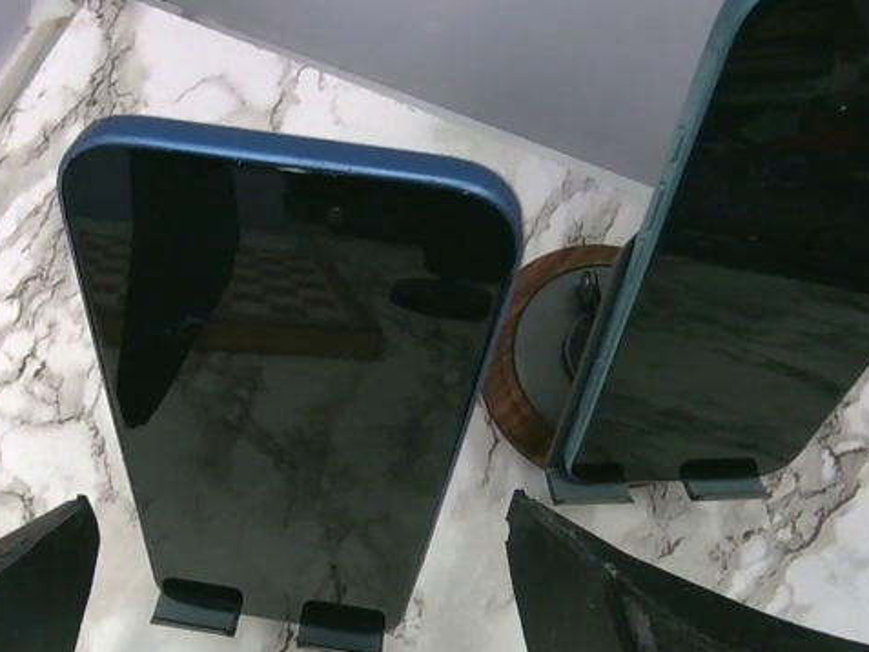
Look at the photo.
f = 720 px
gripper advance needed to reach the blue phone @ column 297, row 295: 1 centimetre.
